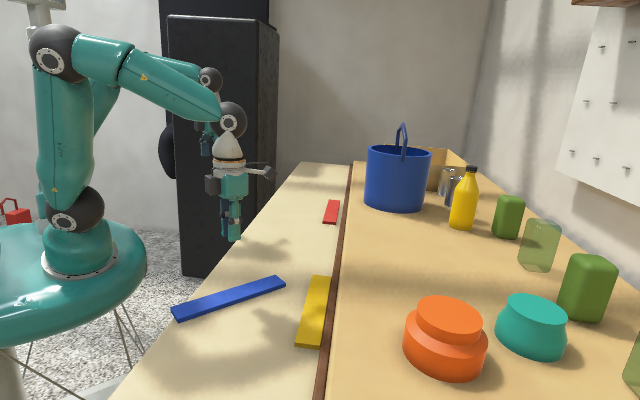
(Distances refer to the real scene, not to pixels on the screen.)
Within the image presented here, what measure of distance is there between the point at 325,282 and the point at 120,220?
9.370ft

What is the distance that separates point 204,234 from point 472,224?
1681 millimetres

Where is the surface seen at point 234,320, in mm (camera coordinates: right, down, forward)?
(-178, 251, 752)

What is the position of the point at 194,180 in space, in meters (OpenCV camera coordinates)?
(-0.774, -0.120, 2.227)

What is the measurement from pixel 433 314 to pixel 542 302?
0.823 ft

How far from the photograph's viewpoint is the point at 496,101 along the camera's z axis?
2121mm

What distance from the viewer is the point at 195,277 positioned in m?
2.444

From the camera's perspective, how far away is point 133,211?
3108 millimetres

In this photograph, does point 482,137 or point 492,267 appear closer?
point 492,267

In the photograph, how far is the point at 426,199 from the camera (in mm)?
1568

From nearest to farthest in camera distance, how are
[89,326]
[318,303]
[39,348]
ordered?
[318,303], [39,348], [89,326]

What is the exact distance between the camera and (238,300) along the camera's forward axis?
806 mm

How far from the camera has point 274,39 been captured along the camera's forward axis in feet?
7.483

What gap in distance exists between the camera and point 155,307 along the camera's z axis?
2.125 m

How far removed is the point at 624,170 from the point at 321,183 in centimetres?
117.2

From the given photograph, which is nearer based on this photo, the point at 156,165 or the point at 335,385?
the point at 335,385

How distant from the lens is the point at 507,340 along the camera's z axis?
2.227ft

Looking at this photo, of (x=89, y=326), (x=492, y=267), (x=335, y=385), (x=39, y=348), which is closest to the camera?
(x=335, y=385)

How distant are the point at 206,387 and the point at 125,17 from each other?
289.4cm

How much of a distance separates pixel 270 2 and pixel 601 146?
2207 mm

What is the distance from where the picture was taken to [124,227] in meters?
1.125

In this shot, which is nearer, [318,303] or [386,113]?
[318,303]

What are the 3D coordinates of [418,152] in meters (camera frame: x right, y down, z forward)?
(0.407, -0.196, 1.492)
